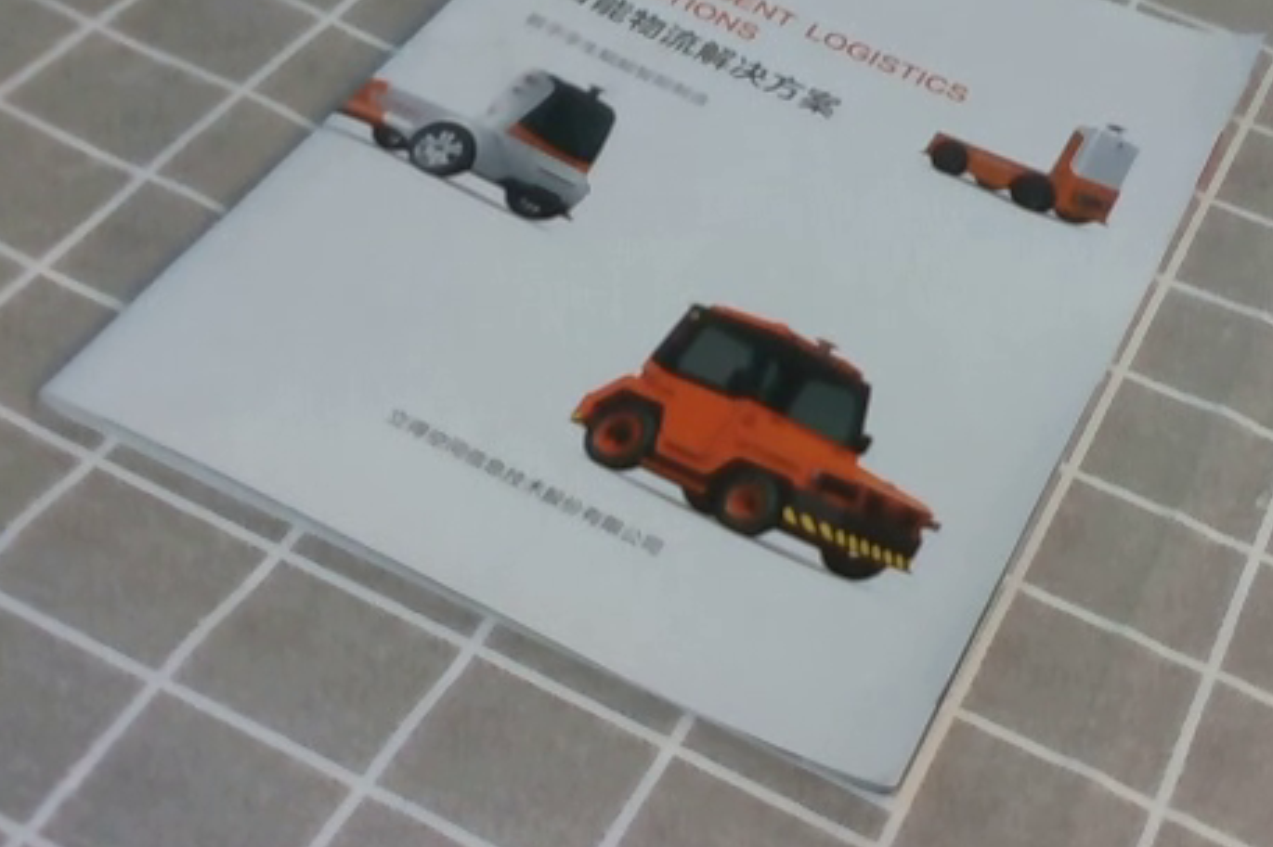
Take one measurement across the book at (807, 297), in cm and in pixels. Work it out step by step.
Actual span ≈ 21.4 cm
Endpoints: (362, 84), (1073, 425)
Span in pixels = √((1073 - 362)² + (425 - 84)²) = 789 px
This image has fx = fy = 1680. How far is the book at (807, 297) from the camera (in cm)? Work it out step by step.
Distance = focal length · actual span / span in pixels = 1680 · 21.4 / 789 = 45.6 cm
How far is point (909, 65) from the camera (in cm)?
50.5
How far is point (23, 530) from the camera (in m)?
0.369
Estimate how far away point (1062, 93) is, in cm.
50.7
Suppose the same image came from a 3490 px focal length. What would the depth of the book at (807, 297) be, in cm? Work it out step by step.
Distance = focal length · actual span / span in pixels = 3490 · 21.4 / 789 = 94.7 cm
